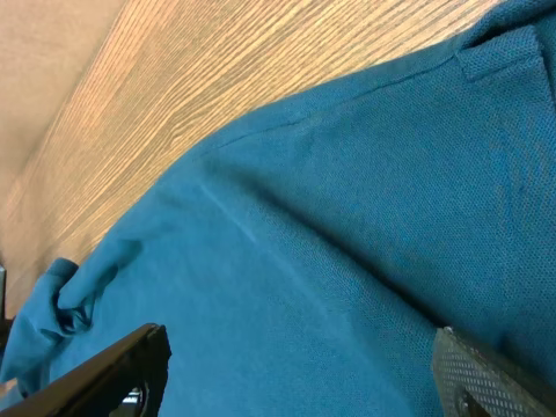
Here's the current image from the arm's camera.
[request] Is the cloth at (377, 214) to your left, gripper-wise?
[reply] no
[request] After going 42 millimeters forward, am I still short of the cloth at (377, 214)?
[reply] yes
